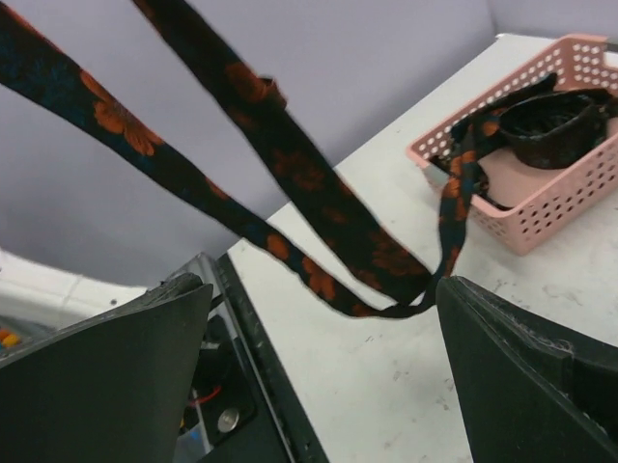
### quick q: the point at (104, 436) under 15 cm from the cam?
Yes

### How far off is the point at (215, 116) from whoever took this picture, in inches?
Approx. 27.9 in

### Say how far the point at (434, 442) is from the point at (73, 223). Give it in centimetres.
Approx. 63.0 cm

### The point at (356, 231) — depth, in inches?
Approx. 11.5 in

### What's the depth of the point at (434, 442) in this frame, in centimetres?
Approx. 38.8 cm

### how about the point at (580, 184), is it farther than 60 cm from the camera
No

